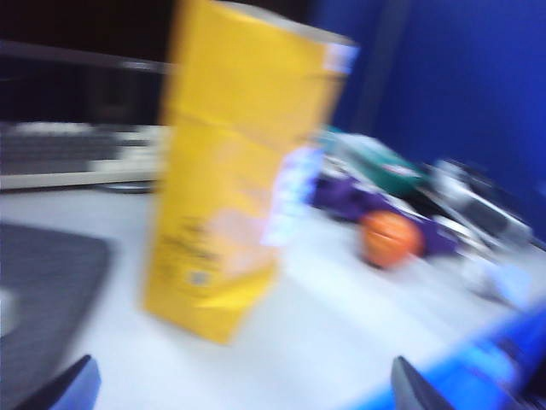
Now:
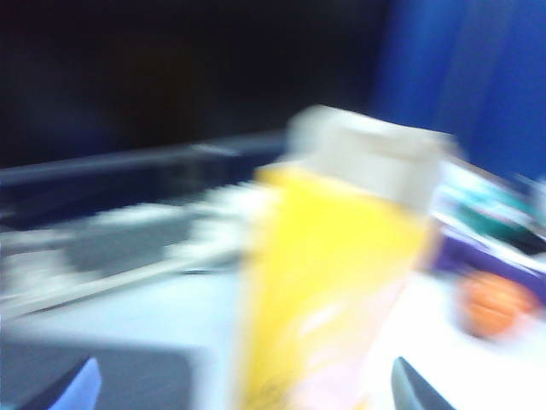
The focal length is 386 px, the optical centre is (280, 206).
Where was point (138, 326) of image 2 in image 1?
[54, 220]
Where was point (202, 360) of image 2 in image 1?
[118, 252]
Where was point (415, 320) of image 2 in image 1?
[322, 249]
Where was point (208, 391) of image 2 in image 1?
[122, 274]
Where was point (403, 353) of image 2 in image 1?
[308, 268]
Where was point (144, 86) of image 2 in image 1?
out of view
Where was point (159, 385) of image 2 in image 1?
[72, 256]
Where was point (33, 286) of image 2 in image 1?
out of view
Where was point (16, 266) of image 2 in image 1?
out of view
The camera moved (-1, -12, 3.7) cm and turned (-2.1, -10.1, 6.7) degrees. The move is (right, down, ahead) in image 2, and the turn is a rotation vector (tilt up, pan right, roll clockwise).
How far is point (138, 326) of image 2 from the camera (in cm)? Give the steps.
In image 1: (54, 220)
Lens distortion: small
With the camera's turn undone = (54, 220) rotated by (2.1, 10.1, -6.7) degrees = (140, 226)
Shift in y = 226 − 326 = -100 px
Pixels from centre = 226 − 206 = 20 px
Depth = (focal length × move down − pixels from centre × move ahead) / shift = (386 × (-12) − 20 × 3.7) / (-100) = (-4632 − 74) / (-100) = -4706 / (-100) = 47.1 cm
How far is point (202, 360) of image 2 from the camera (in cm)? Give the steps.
In image 1: (118, 252)
Lens distortion: small
With the camera's turn undone = (118, 252) rotated by (2.1, 10.1, -6.7) degrees = (199, 249)
Shift in y = 249 − 360 = -111 px
Pixels from centre = 249 − 206 = 43 px
Depth = (focal length × move down − pixels from centre × move ahead) / shift = (386 × (-12) − 43 × 3.7) / (-111) = (-4632 − 159.1) / (-111) = -4791.1 / (-111) = 43.2 cm
